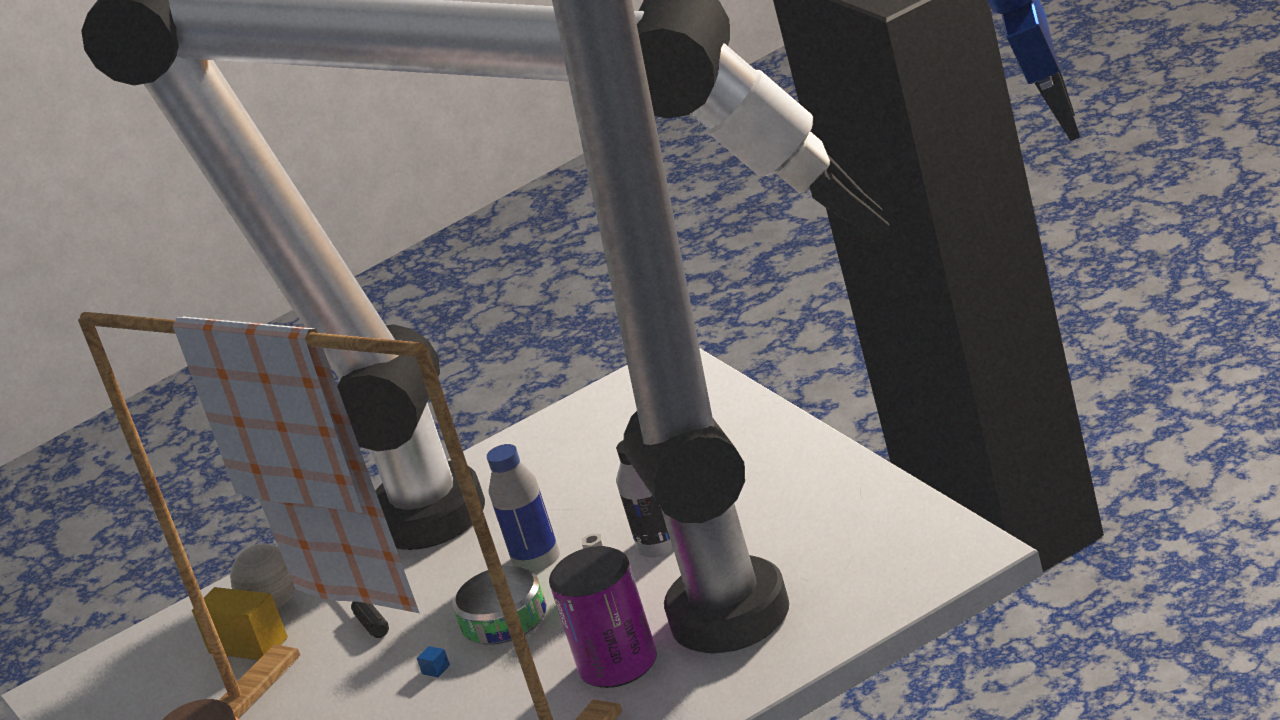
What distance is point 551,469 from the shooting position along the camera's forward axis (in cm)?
303.0

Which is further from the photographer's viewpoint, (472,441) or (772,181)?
(772,181)

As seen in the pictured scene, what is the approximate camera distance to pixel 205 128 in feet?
9.096

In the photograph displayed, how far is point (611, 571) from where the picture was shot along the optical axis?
2630 millimetres

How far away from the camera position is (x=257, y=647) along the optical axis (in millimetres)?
2848

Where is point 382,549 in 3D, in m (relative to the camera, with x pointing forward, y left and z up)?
(2.570, 0.224, -0.165)

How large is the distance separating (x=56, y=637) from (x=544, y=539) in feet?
7.044

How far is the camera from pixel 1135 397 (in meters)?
4.601

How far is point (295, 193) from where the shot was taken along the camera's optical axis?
111.53 inches

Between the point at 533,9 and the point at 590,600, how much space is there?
0.534 metres

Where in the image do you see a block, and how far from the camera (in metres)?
(244,622), 2.836 metres

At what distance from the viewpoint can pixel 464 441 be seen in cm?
502.1

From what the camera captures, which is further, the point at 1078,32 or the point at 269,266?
the point at 1078,32

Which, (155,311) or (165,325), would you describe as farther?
(155,311)

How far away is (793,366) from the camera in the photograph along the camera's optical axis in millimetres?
4955

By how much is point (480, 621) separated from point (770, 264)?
2588mm

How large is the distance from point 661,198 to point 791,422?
553 millimetres

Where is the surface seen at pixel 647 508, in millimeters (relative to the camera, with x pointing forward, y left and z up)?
(2810, -7, -141)

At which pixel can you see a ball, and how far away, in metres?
(263,573), 2.893 metres
